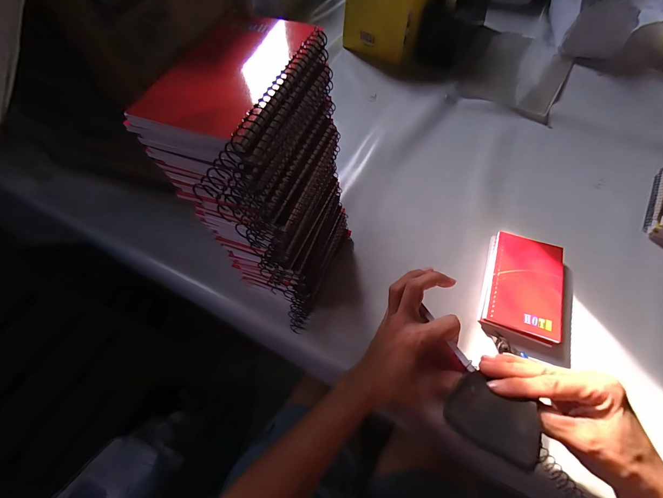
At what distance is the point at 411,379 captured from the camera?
0.284 meters

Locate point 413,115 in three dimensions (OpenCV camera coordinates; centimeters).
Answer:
(15.4, -24.9, 56.9)

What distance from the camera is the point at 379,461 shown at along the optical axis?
465mm

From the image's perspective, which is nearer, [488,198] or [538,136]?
[488,198]

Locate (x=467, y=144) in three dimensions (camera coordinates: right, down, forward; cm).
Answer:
(23.1, -17.6, 51.5)

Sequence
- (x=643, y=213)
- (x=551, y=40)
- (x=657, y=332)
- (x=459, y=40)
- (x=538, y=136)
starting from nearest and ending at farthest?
(x=657, y=332) → (x=643, y=213) → (x=538, y=136) → (x=459, y=40) → (x=551, y=40)

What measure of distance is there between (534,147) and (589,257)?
0.668ft

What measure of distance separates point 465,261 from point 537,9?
0.730 m

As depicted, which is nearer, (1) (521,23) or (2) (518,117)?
(2) (518,117)

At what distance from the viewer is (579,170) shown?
1.556 feet

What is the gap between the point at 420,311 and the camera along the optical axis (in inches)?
11.81

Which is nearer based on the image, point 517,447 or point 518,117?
point 517,447

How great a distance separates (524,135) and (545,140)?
0.034 m

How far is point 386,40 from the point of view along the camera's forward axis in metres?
0.615

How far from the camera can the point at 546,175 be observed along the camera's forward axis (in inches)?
18.66

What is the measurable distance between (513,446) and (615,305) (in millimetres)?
312

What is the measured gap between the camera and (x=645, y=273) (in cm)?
39.6

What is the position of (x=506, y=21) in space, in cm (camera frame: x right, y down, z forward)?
(41.8, -54.1, 72.8)

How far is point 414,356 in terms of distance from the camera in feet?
0.921

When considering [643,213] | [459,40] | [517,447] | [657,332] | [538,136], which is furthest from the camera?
[459,40]

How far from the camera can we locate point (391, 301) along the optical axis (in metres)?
0.315

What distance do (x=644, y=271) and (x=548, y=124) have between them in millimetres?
288

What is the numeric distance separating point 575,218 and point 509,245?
0.130 metres
